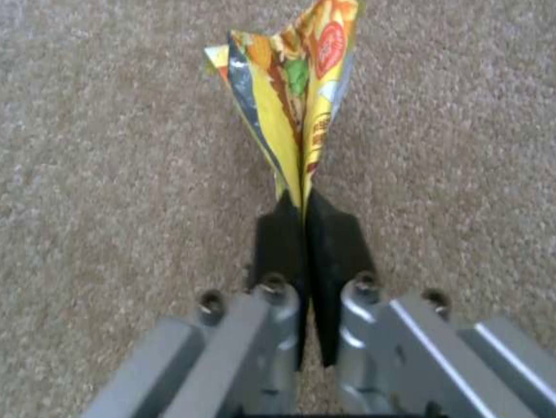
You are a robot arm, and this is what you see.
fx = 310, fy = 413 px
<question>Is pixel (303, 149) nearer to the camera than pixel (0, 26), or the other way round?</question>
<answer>Pixel (303, 149) is closer to the camera.</answer>
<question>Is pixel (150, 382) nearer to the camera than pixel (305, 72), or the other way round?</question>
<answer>Pixel (150, 382) is closer to the camera.</answer>
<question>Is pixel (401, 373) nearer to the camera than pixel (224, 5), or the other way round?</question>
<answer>Pixel (401, 373) is closer to the camera.</answer>
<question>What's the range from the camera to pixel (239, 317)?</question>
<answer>Around 8 cm.</answer>
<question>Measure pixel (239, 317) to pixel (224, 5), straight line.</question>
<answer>About 15 cm apart.</answer>
